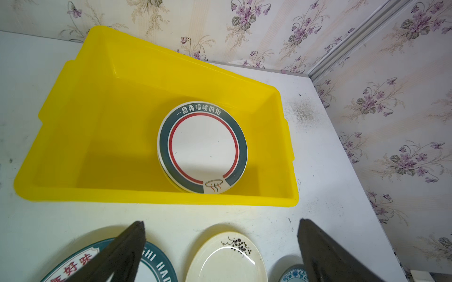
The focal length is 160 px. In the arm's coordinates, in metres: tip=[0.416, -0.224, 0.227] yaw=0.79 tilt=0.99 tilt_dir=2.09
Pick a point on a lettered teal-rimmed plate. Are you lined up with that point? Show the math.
Lettered teal-rimmed plate: at (156, 270)
Going straight down, the gripper lands at: (174, 227)
Error right in the image: about -0.021 m
Error up in the image: about -0.053 m
Image right, in the arm's axes = (cos(yaw), sin(yaw)) = (cos(0.79), sin(0.79)) = (0.704, 0.710)
Image up, in the arm's axes = (-sin(yaw), cos(yaw)) = (-0.710, 0.704)
Move = error right * image right + error up * image up = -0.021 * (0.704, 0.710) + (-0.053) * (-0.710, 0.704) = (0.023, -0.052) m
Target = tip + move = (0.416, -0.224) + (0.023, -0.052) = (0.439, -0.276) m
Distance to move = sqrt(0.023^2 + (-0.052)^2) = 0.057 m
Lined up (within 0.02 m)? 0.057 >= 0.02, so no
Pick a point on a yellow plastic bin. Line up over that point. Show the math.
Yellow plastic bin: at (91, 160)
Going straight down, the gripper lands at: (174, 227)
Error right in the image: about -0.142 m
Error up in the image: about 0.092 m
Image right, in the arm's axes = (cos(yaw), sin(yaw)) = (cos(0.79), sin(0.79)) = (0.704, 0.710)
Image up, in the arm's axes = (-sin(yaw), cos(yaw)) = (-0.710, 0.704)
Move = error right * image right + error up * image up = -0.142 * (0.704, 0.710) + 0.092 * (-0.710, 0.704) = (-0.165, -0.036) m
Target = tip + move = (0.416, -0.224) + (-0.165, -0.036) = (0.251, -0.260) m
Distance to move = sqrt((-0.165)^2 + (-0.036)^2) = 0.169 m
Lined up to begin with (within 0.02 m)? 0.169 >= 0.02, so no
